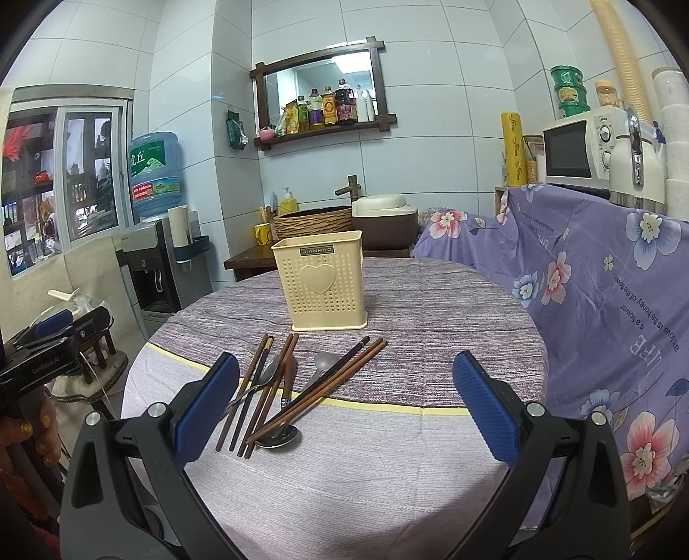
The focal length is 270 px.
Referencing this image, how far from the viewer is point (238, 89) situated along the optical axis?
1096 mm

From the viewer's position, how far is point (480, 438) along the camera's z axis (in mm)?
202

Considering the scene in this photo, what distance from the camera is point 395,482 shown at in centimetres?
17.8

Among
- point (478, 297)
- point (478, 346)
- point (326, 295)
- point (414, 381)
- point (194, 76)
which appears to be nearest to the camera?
point (414, 381)

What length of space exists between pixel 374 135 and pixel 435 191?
42.6 centimetres

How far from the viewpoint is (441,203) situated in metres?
1.278

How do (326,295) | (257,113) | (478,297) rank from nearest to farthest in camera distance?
(326,295) → (478,297) → (257,113)

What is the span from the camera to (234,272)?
46.90 inches

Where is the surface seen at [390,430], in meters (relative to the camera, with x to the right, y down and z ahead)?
(0.047, 0.157, 0.238)

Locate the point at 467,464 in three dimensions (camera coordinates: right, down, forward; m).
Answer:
(0.112, 0.170, 0.179)

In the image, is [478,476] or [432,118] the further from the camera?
[432,118]

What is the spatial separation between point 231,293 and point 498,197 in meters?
1.294

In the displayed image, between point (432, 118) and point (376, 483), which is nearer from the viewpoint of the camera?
point (376, 483)

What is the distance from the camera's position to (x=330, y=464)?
0.679ft

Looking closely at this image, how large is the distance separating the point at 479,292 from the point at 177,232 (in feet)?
3.567

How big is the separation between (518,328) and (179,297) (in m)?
1.213

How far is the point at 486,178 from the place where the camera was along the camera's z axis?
3.853 feet

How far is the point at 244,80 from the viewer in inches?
44.52

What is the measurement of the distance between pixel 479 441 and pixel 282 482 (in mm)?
193

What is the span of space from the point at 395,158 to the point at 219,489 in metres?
1.403

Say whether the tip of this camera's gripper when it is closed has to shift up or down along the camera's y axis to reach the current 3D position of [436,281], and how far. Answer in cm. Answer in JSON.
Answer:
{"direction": "up", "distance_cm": 3.0}

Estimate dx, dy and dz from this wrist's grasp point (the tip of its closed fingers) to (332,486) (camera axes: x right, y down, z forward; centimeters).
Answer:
(-1.2, 14.8, 5.2)

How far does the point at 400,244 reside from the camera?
0.927 meters

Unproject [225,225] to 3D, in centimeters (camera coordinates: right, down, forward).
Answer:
(-55.5, -24.3, 112.4)

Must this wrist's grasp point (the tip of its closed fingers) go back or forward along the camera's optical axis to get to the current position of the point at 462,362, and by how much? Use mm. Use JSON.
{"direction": "back", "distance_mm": 30}

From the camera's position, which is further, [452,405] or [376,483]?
[452,405]

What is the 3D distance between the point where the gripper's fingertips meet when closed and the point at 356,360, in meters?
0.240
